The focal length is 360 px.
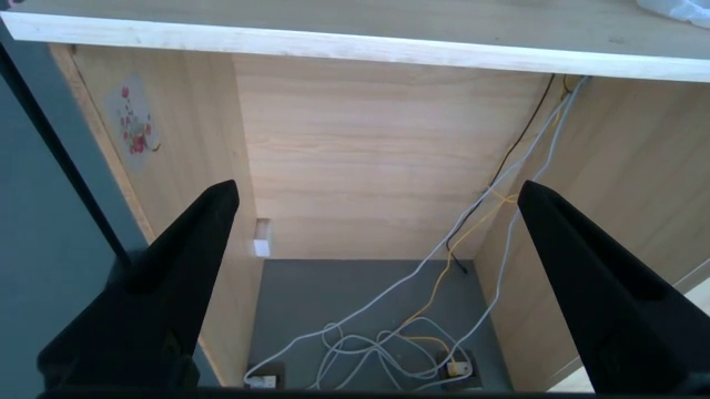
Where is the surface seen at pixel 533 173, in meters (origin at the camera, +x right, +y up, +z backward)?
(0.452, 0.091, -0.948)

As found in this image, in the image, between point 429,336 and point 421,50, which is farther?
point 429,336

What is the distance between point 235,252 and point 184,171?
0.368 m

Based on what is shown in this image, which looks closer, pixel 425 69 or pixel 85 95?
pixel 85 95

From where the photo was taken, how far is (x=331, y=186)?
101.1 cm

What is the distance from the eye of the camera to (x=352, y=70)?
782mm

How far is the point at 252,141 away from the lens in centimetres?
88.6

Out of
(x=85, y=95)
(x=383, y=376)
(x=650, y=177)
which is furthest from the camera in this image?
(x=383, y=376)

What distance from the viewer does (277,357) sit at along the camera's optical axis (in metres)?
1.039

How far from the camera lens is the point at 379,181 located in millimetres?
1008

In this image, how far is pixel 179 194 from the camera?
487mm

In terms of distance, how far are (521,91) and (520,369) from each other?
72.0 centimetres

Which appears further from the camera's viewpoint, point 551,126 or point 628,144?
point 551,126

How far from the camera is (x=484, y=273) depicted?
1.200 meters

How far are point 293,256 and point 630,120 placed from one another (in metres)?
0.934

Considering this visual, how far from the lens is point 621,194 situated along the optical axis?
2.277ft

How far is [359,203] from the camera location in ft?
3.483

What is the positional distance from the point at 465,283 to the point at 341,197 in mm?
512

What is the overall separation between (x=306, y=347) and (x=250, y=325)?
0.170 metres

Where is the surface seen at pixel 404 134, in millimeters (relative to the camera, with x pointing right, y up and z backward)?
(120, 181, -908)

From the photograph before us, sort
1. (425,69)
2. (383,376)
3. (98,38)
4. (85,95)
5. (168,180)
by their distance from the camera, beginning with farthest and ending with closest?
(383,376) → (425,69) → (168,180) → (85,95) → (98,38)

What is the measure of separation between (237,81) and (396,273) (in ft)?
2.471

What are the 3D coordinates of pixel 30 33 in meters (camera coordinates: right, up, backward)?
(-0.217, 0.119, -0.252)
